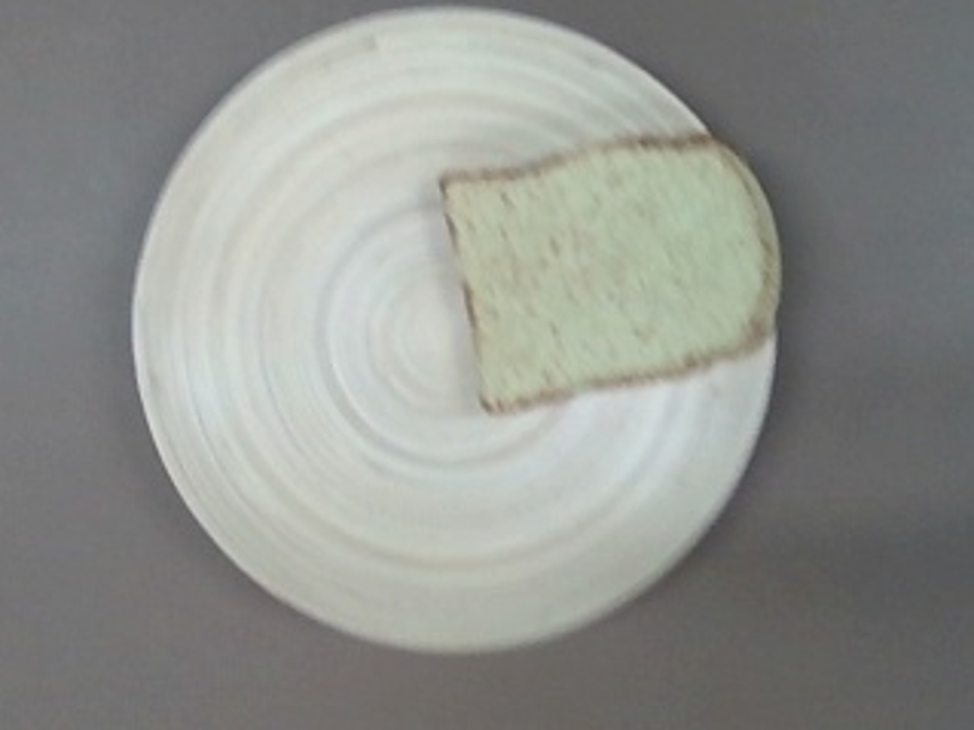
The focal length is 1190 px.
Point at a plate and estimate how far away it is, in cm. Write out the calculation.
Pixel: (328, 441)
Edges: (341, 24), (545, 635)
Apparent size = sqrt((545 - 341)^2 + (635 - 24)^2) = 644 px
Actual size ≈ 30.8 cm
Distance from the camera = focal length * actual size / apparent size = 1190 * 30.8 / 644 = 56.9 cm
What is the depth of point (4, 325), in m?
0.633
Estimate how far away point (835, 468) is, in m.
0.579
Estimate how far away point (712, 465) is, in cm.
55.5
